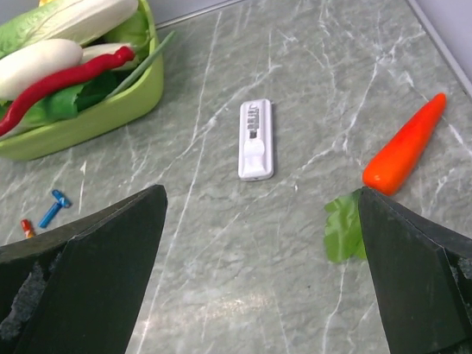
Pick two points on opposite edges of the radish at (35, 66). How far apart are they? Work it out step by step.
Real size ~ 4.8 cm
Endpoints: (25, 47), (42, 78)
Size in pixels = sqrt((42 - 25)**2 + (78 - 47)**2) = 35 px
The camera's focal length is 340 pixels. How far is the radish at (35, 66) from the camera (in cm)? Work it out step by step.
Distance = focal length * real size / size in pixels = 340 * 4.8 / 35 = 46.6 cm
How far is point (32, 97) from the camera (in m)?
0.46
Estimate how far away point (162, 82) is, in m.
0.58
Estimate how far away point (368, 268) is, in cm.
38.8
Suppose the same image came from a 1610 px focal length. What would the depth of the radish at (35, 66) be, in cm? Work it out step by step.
Distance = focal length * real size / size in pixels = 1610 * 4.8 / 35 = 220.8 cm
